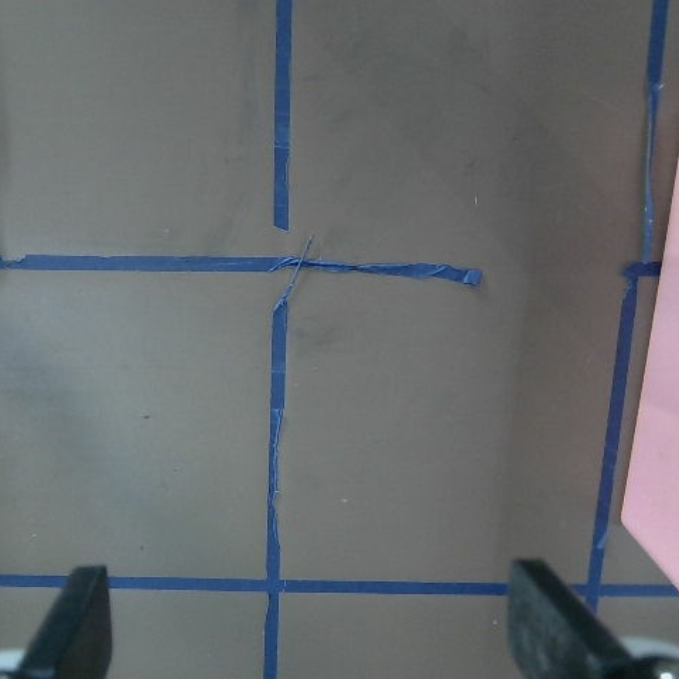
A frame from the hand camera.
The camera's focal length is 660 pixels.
Whether the pink tray near (664, 515) is to the gripper's right.
yep
how far in front of the tool tip is the pink tray near (664, 515), along the approach
Report lengths in cm.
24.7
